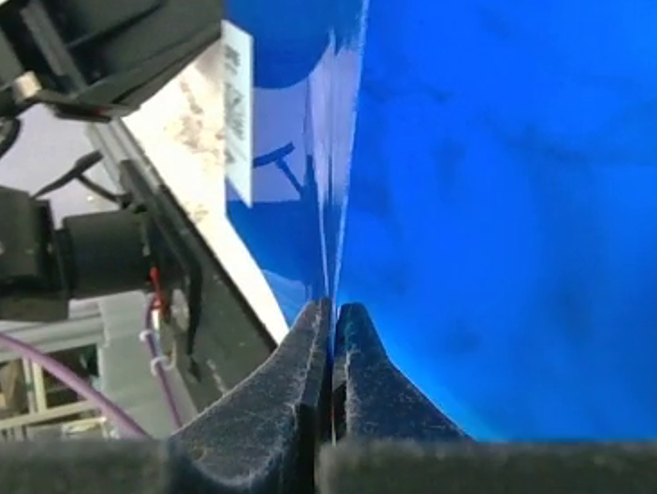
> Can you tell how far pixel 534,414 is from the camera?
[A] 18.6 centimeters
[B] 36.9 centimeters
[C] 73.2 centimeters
A
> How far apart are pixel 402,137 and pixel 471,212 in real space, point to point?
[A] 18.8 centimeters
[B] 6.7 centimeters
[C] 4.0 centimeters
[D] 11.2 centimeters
C
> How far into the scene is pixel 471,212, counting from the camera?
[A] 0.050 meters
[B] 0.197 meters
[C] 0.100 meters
B
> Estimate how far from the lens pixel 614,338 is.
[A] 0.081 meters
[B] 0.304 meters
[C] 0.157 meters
C
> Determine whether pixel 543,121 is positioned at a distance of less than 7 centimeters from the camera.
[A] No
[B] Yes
A
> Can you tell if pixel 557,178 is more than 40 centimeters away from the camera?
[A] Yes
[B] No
B
